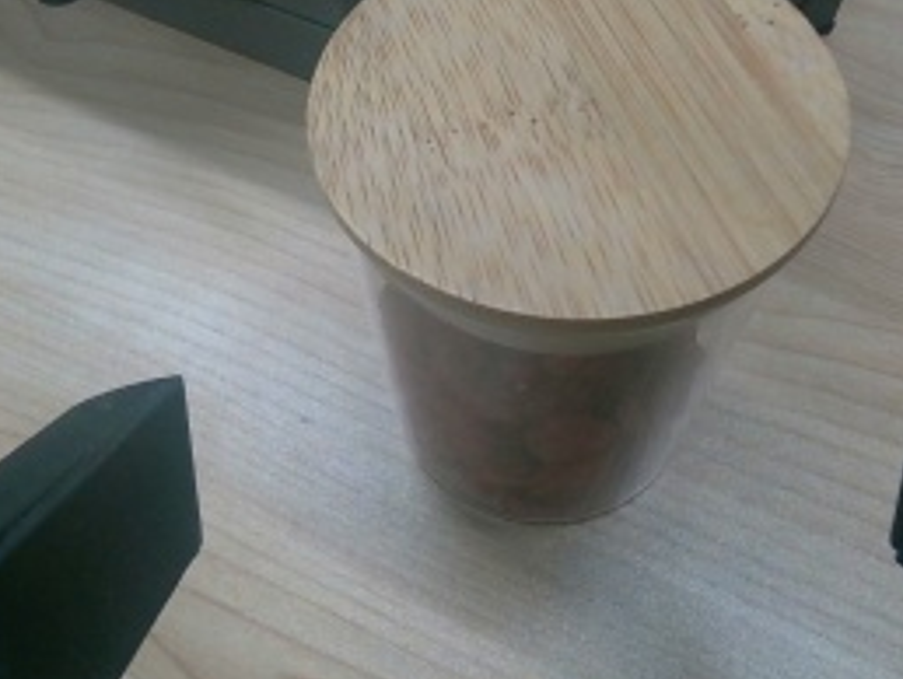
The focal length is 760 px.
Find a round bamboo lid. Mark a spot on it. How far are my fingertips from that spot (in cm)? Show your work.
Where the fingertips would meet: pixel (538, 397), depth ≈ 11.2 cm
Round bamboo lid: pixel (579, 113), depth ≈ 9.5 cm
Forward = object depth − fingertip depth = 9.5 − 11.2 = -1.7 cm
Right of the fingertips ≈ 0.4 cm
Down from the fingertips ≈ -3.6 cm
Total distance = √(forward² + right² + down²) = √((-1.7)² + 0.4² + (-3.6)²) = 4.0 cm
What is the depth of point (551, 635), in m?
0.145
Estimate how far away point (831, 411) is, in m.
0.165
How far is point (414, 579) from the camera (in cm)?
15.1
